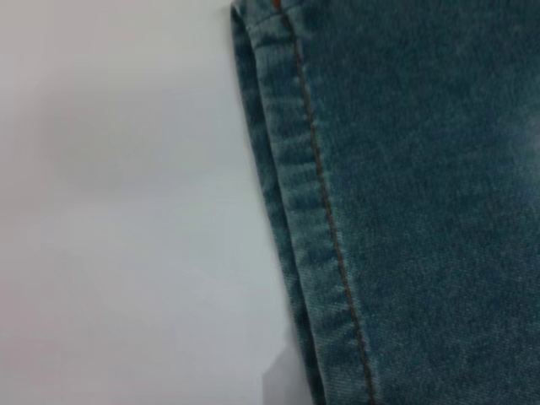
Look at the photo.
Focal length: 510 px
(1) What depth does the camera see pixel (516, 253) at (centimetres)?
Solution: The photo places pixel (516, 253) at a depth of 18.9 cm.
(2) Need depth of pixel (359, 245) from the camera. [centimetres]
Solution: The z-distance from the camera to pixel (359, 245) is 19.8 cm.
(3) Estimate how far pixel (523, 90) lies from pixel (343, 256) in the physical scene. [centimetres]
Solution: The estimated distance from pixel (523, 90) to pixel (343, 256) is 8.9 cm.
(4) What is the depth value of pixel (290, 85) (centimetres)?
Solution: Pixel (290, 85) appears at a camera distance of 20.2 cm.
(5) the depth at pixel (476, 369) (centimetres)?
Solution: Pixel (476, 369) is at a depth of 18.8 cm.
(6) How far away does pixel (490, 357) sit from the point where this was shot (centimetres)?
Solution: The camera depth at pixel (490, 357) is 18.7 cm.
(7) is pixel (343, 256) further away than 8 cm from cam
Return a boolean.
Solution: true
(8) Camera distance of pixel (523, 90) (centimetres)?
Solution: From the viewpoint of this photo, pixel (523, 90) is 19.0 cm away.
